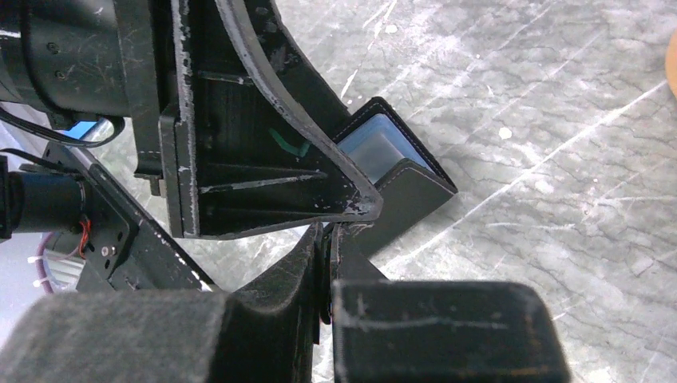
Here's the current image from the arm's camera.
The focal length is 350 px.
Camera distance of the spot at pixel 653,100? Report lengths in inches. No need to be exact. 7 inches
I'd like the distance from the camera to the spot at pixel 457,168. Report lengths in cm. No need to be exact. 23 centimeters
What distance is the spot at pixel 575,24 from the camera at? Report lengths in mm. 203 millimeters
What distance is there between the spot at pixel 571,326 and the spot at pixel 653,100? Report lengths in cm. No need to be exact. 13 centimeters
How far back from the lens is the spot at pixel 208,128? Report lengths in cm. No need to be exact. 12 centimeters
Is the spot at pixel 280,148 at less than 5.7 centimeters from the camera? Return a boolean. false
